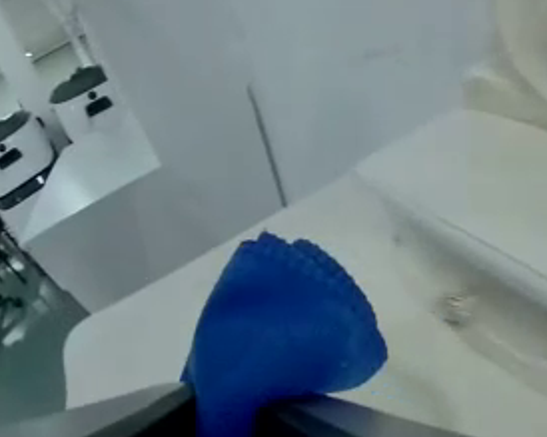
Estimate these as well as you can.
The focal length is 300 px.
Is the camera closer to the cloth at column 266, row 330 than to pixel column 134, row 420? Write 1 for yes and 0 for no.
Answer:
0
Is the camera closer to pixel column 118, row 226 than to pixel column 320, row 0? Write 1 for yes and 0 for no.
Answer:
0
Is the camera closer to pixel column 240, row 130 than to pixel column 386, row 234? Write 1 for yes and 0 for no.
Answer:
0
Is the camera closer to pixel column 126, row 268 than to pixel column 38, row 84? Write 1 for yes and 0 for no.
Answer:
1
